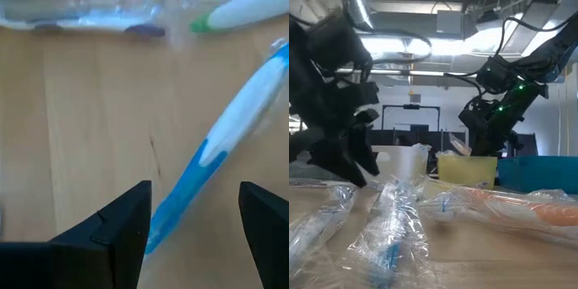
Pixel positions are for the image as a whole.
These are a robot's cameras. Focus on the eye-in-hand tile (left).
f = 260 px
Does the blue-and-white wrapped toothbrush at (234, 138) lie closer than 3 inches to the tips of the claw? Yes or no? yes
